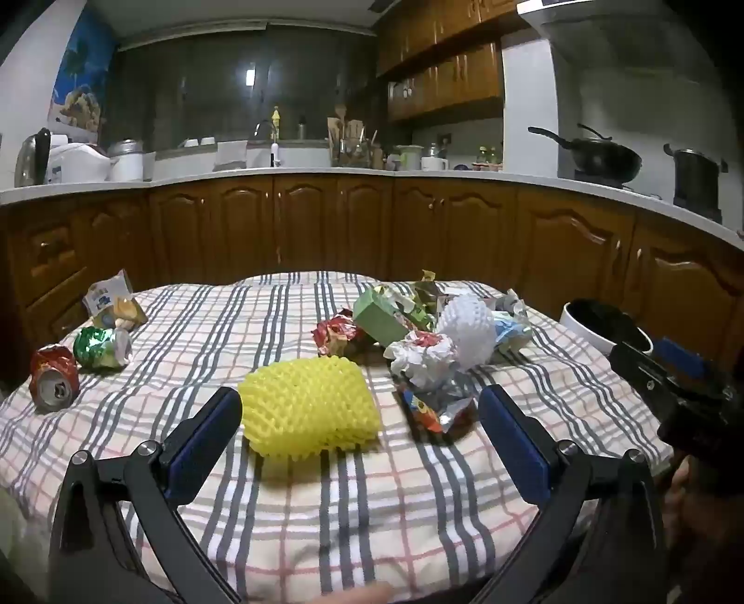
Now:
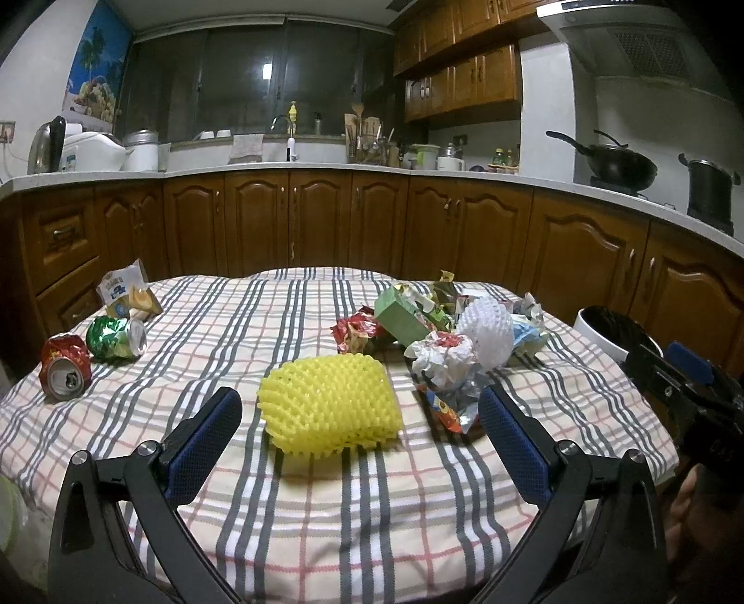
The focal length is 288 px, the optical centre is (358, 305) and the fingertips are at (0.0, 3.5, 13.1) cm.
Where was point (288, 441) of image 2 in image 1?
[264, 444]
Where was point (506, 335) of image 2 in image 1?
[487, 331]
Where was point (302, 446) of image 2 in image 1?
[279, 448]
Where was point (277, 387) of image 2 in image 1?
[253, 391]
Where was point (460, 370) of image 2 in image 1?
[440, 369]
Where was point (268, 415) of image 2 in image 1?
[245, 419]
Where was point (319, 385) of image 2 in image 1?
[293, 388]
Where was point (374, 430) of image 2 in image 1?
[353, 432]
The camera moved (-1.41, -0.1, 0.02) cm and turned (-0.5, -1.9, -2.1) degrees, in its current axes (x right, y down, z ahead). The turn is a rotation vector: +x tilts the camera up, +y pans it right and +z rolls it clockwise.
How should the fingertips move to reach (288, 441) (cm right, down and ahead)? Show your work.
Same point in image 1: (264, 444)
Lens distortion: too large to triangulate
Estimated depth ≈ 16.8 cm
Right of the camera ≈ -4.5 cm
Down from the camera ≈ 8.8 cm
From the fingertips = (right, down, depth) - fingertips = (-4.5, 8.8, 16.8) - (0.0, 3.5, 13.1) = (-4.5, 5.3, 3.7) cm
Would the fingertips close on that exact spot? no
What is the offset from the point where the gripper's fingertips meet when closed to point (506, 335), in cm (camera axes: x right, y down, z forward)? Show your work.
Same point in image 1: (487, 331)
Lens distortion: too large to triangulate
Estimated depth ≈ 28.2 cm
Right of the camera ≈ 16.1 cm
Down from the camera ≈ 3.2 cm
From the fingertips = (right, down, depth) - fingertips = (16.1, 3.2, 28.2) - (0.0, 3.5, 13.1) = (16.1, -0.3, 15.1) cm
Would the fingertips close on that exact spot? no
